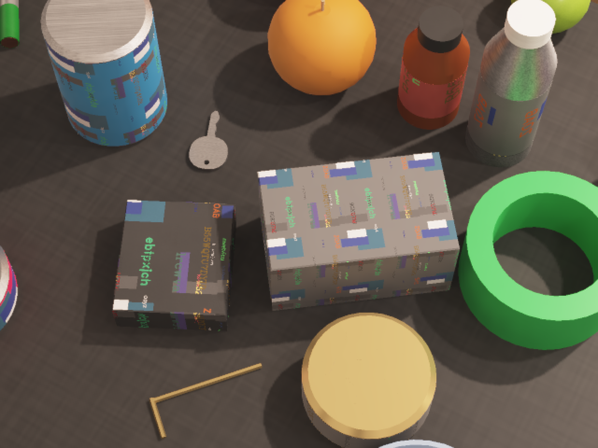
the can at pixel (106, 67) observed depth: 79 cm.
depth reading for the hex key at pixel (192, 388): 79 cm.
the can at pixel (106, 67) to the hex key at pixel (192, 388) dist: 22 cm.
